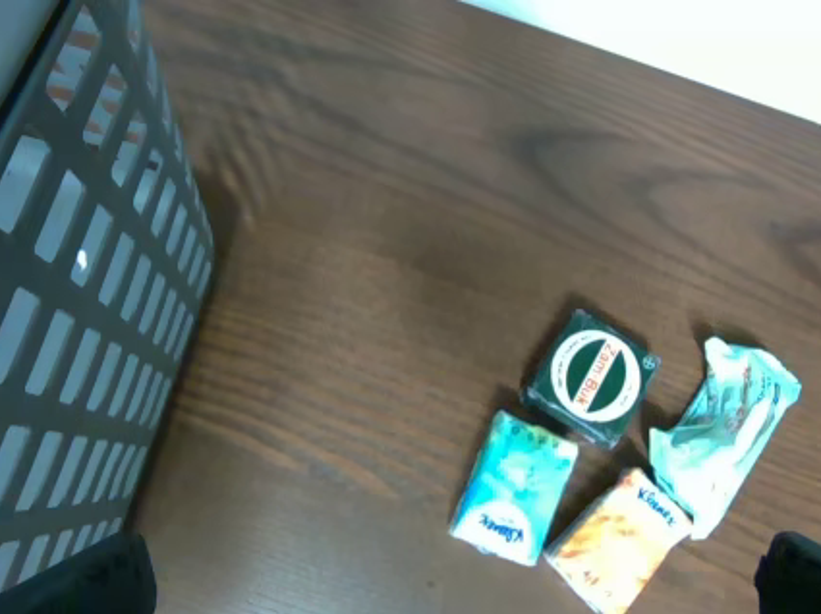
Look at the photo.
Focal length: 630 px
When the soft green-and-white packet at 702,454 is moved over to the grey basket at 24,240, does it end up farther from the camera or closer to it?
closer

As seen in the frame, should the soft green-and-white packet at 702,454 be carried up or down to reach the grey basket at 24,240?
up

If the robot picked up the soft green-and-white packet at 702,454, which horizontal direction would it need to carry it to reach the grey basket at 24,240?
left

